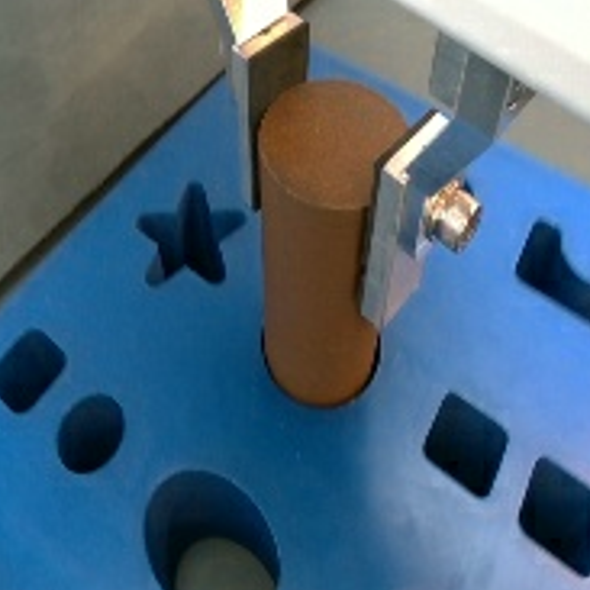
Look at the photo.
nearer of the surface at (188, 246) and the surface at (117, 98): the surface at (188, 246)
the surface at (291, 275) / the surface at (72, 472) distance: 9.4 centimeters
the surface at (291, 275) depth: 14.3 centimeters
